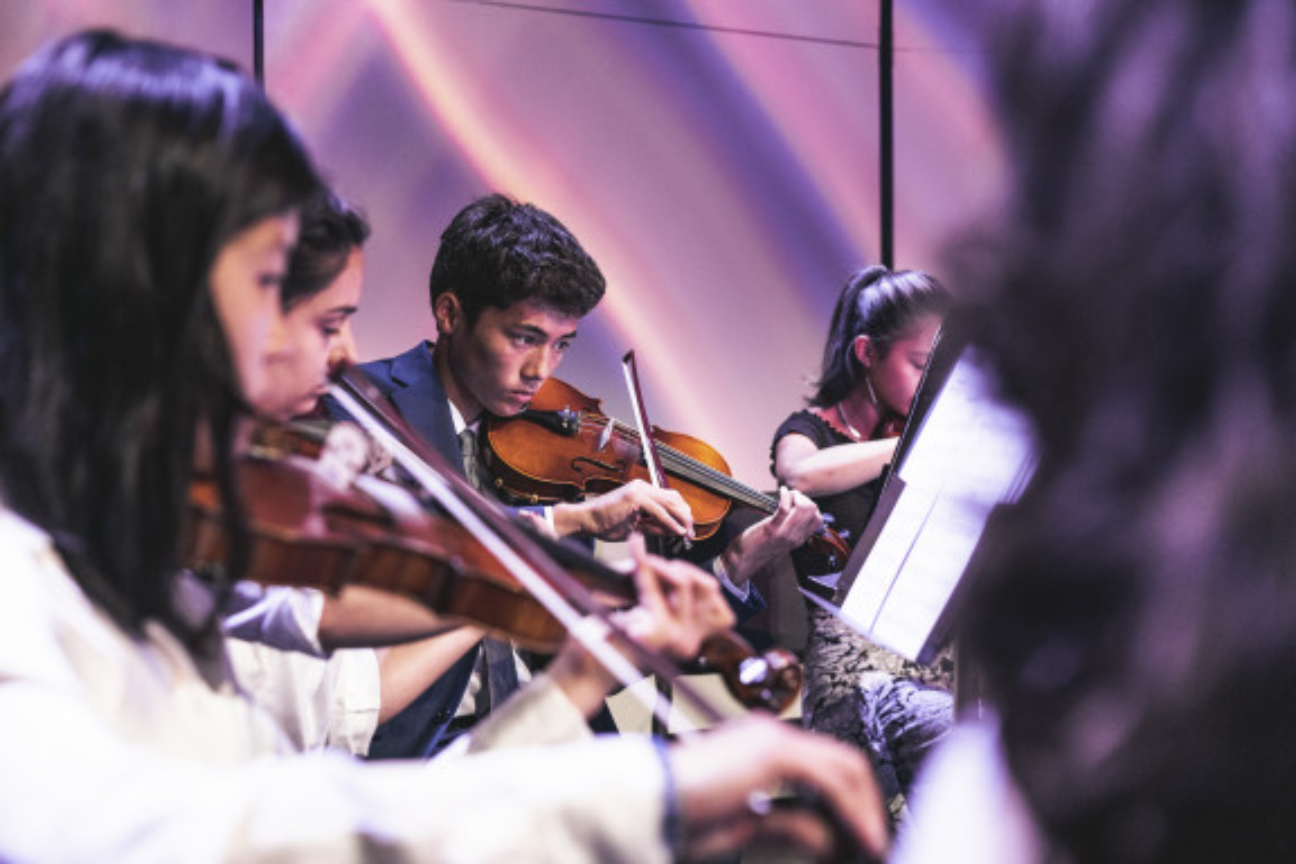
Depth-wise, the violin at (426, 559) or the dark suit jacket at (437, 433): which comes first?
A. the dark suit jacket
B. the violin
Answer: B
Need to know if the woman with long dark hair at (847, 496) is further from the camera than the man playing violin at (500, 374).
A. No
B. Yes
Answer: B
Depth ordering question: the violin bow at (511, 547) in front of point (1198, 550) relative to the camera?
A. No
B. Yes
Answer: A
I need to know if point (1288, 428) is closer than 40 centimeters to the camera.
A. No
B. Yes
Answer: A
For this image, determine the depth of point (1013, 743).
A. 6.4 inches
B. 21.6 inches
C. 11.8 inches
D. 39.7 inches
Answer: D
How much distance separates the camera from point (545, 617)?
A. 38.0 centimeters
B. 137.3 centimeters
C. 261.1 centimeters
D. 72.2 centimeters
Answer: B
